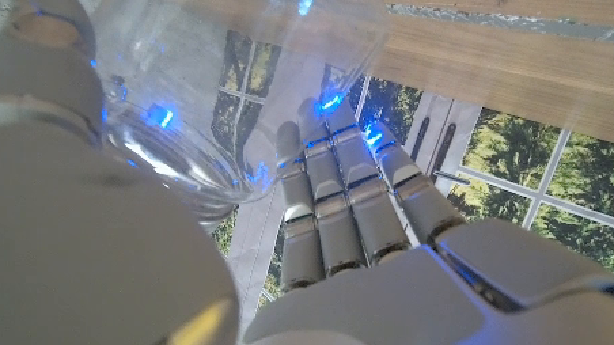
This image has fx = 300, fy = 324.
| real distance pixel (451, 189) to pixel (429, 291) | 452 millimeters |
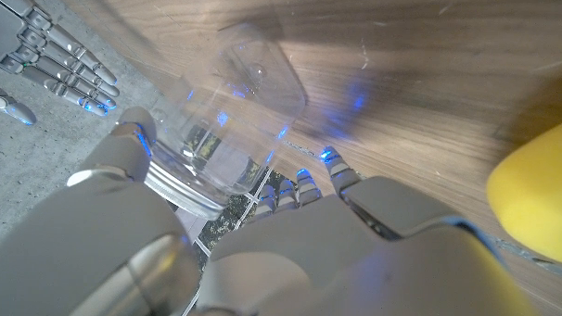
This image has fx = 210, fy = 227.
| real distance pixel (101, 18) to pixel (128, 56) | 194 millimeters |
